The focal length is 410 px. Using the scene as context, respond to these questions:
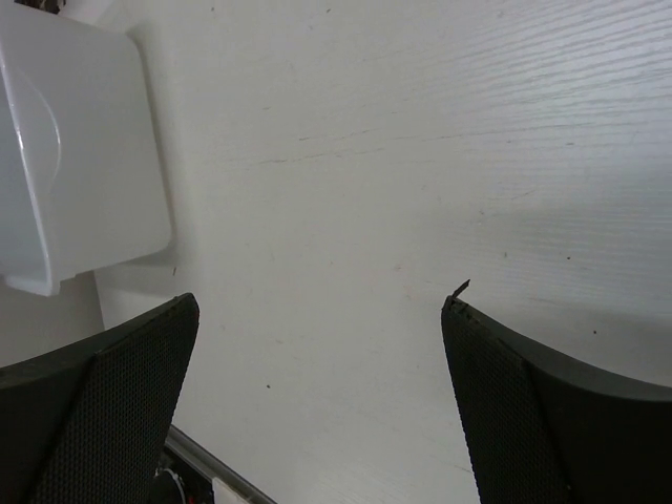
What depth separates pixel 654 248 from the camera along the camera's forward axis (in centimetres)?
19.0

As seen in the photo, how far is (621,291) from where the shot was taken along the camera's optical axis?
0.202 metres

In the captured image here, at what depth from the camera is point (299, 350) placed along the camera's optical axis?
0.390m

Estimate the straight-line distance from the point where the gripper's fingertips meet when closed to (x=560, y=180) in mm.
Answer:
149

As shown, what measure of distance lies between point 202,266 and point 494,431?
0.436 meters

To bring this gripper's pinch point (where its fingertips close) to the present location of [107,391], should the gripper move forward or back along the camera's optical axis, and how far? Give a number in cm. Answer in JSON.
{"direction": "back", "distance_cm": 6.0}

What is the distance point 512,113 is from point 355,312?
18.2cm

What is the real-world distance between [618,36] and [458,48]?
0.079 m

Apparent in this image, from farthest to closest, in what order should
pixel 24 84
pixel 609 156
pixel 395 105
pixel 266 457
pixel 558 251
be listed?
1. pixel 266 457
2. pixel 24 84
3. pixel 395 105
4. pixel 558 251
5. pixel 609 156

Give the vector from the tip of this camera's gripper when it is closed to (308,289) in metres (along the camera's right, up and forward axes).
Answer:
(-0.019, -0.011, 0.216)

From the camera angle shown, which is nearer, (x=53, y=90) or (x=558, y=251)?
(x=558, y=251)

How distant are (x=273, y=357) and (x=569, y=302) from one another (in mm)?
288

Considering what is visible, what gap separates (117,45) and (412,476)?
52.7 cm

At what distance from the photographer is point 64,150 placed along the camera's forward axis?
0.404 m

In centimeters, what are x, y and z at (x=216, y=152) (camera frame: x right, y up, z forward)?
(-12.3, 10.8, 42.1)

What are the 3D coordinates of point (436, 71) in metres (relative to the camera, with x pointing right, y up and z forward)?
(0.060, 0.112, 0.246)

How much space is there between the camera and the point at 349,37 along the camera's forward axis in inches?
11.19

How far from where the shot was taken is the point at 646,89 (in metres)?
0.181

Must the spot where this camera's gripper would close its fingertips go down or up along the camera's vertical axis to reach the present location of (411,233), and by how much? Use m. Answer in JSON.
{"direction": "up", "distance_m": 0.033}

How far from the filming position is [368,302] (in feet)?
1.047

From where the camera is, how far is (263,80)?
0.353 m

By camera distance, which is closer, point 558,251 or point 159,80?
point 558,251

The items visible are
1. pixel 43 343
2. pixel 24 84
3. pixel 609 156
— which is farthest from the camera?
pixel 43 343

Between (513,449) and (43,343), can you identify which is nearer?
(513,449)

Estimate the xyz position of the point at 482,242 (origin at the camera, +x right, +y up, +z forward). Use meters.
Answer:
(0.088, 0.010, 0.247)

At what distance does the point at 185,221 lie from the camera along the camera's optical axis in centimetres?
49.4

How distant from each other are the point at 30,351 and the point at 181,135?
0.580 meters
